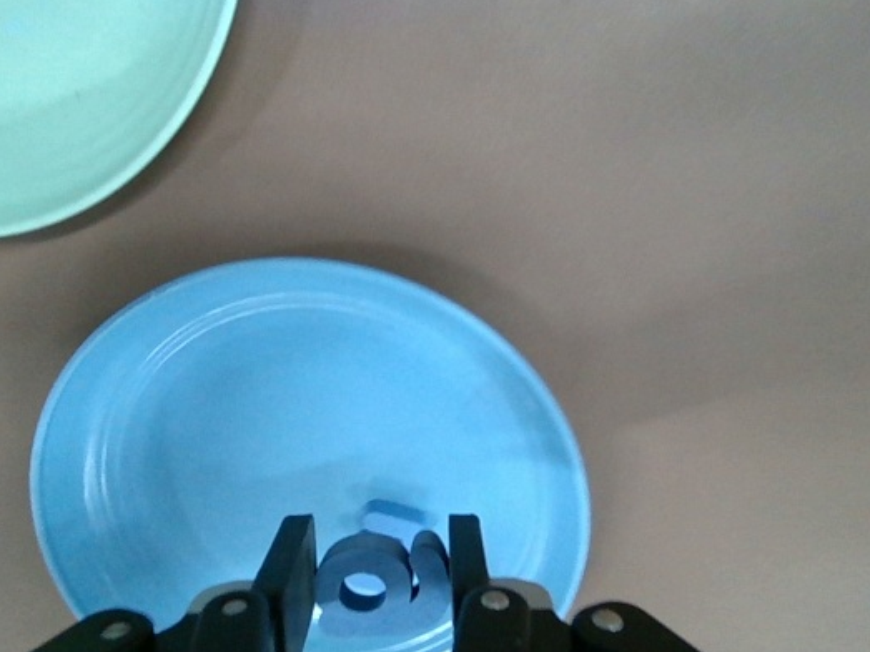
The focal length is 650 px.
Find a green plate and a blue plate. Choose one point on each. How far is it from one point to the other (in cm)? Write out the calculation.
Green plate: pixel (55, 35), depth ≈ 20.2 cm
Blue plate: pixel (261, 391), depth ≈ 23.3 cm
Gap in the image plane ≈ 13.0 cm
Depth gap = 23.3 - 20.2 = 3.1 cm
Straight-line distance = sqrt(gap in the image plane^2 + depth gap^2) = sqrt(13.0^2 + 3.1^2) = 13.4 cm
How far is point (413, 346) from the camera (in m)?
0.223
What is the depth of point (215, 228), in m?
0.223
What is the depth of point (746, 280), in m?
0.221
